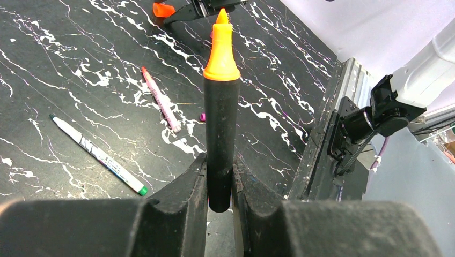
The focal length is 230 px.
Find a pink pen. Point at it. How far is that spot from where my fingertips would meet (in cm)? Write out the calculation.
Where the fingertips would meet: at (219, 158), depth ≈ 14.9 cm
Pink pen: at (174, 124), depth ≈ 31.5 cm
Ahead = object depth - fingertip depth = 31.5 - 14.9 = 16.6 cm
Right of the fingertips ≈ -6.3 cm
Down from the fingertips ≈ -2.6 cm
Total distance = sqrt(ahead^2 + right^2 + down^2) = sqrt(16.6^2 + (-6.3)^2 + (-2.6)^2) = 17.9 cm
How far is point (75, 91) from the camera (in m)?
0.277
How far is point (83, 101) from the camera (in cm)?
27.7
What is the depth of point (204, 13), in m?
0.332
